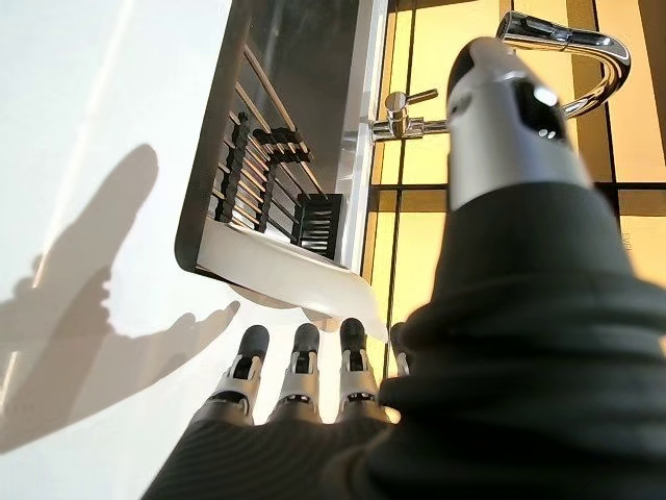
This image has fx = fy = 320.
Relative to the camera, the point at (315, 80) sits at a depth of 23.8 inches.
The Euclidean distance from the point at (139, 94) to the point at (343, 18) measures 24.2 inches.
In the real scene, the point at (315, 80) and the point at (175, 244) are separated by 21.1 inches, point to point.
